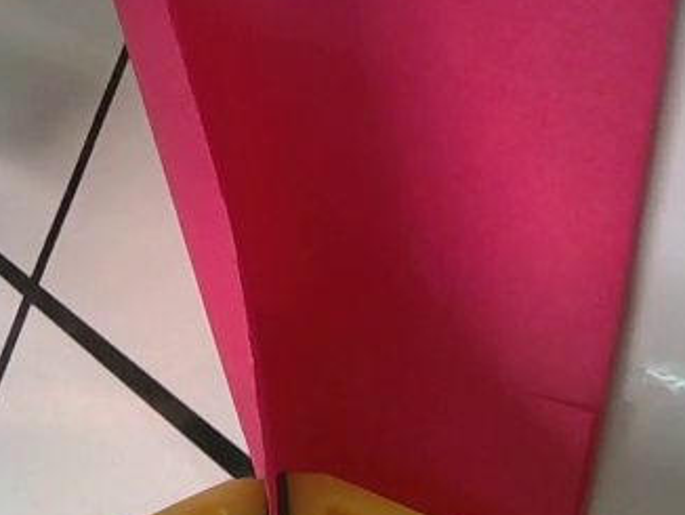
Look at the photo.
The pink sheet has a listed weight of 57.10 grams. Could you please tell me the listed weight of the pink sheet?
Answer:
The pink sheet's listed weight is 57.10 grams.
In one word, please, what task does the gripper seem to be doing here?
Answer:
Grasping
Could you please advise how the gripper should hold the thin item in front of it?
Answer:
Gently, to avoid creasing or tearing
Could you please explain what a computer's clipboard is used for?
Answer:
A clipboard temporarily holds copied or cut data so that it can be pasted elsewhere.
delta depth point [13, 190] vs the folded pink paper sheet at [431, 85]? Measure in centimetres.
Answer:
7.0 cm.
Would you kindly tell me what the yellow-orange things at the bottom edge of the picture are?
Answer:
The gripper's fingertips
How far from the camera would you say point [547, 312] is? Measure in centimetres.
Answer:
9.2 cm.
